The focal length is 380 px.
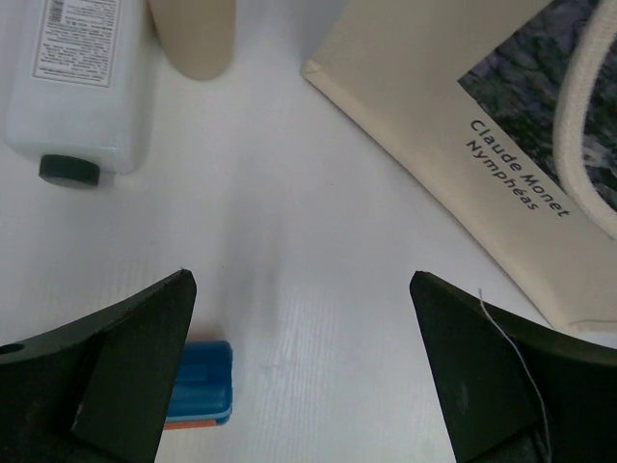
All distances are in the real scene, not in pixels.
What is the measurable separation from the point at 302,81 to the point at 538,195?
213mm

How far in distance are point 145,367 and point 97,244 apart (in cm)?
20.5

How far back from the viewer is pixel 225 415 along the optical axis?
0.777ft

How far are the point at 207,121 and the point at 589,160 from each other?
0.887 ft

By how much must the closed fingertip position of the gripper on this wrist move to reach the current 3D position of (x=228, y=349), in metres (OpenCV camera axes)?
(-0.054, 0.059, 0.105)

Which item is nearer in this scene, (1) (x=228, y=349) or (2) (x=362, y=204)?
(1) (x=228, y=349)

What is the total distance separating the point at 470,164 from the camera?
29.4 centimetres

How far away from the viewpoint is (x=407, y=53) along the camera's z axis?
0.811 ft

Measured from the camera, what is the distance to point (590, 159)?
0.22 metres

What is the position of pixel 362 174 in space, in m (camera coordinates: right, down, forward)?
(0.047, -0.054, 0.332)

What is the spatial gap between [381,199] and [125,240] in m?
0.21

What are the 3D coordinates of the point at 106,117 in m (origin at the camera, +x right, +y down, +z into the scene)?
(-0.135, -0.078, 0.248)

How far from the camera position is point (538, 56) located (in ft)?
0.66

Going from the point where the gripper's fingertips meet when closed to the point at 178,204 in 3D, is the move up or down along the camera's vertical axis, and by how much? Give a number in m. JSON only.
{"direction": "up", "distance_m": 0.043}

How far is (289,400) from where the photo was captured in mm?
292

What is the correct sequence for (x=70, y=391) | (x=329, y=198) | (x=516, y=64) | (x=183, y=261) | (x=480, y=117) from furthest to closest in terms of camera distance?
(x=329, y=198)
(x=183, y=261)
(x=480, y=117)
(x=516, y=64)
(x=70, y=391)

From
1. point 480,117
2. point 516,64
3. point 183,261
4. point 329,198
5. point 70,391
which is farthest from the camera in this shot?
point 329,198

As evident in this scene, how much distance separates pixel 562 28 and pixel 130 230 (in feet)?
0.97

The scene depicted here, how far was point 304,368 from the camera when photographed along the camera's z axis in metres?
0.30

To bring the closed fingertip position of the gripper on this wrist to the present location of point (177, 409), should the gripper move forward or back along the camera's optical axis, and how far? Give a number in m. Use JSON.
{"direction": "forward", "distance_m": 0.079}

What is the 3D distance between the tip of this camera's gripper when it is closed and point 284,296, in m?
0.16

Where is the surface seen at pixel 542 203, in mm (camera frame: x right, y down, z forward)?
(176, -24, 282)

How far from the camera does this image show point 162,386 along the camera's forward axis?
118mm

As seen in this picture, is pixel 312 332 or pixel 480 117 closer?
pixel 480 117

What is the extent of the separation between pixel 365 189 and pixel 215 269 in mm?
145

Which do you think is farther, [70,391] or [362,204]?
[362,204]

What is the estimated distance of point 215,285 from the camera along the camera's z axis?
0.29 meters
